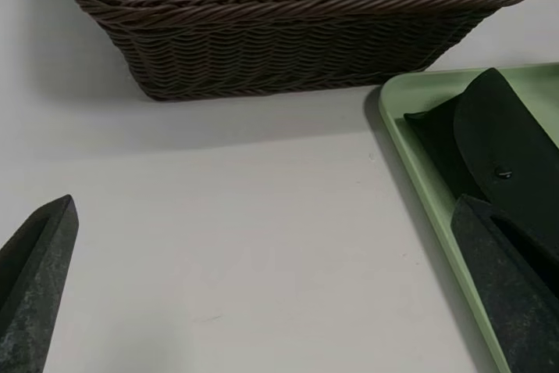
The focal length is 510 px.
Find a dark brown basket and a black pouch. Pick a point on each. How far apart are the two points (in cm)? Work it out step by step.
Dark brown basket: at (229, 19), depth ≈ 28.7 cm
Black pouch: at (500, 160), depth ≈ 31.4 cm
Difference across the image ≈ 18.7 cm
Depth difference = 31.4 − 28.7 = 2.7 cm
Distance = √(difference across the image² + depth difference²) = √(18.7² + 2.7²) = 18.9 cm
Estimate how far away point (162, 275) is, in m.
0.298
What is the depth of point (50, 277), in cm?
10.0
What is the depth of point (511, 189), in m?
0.302
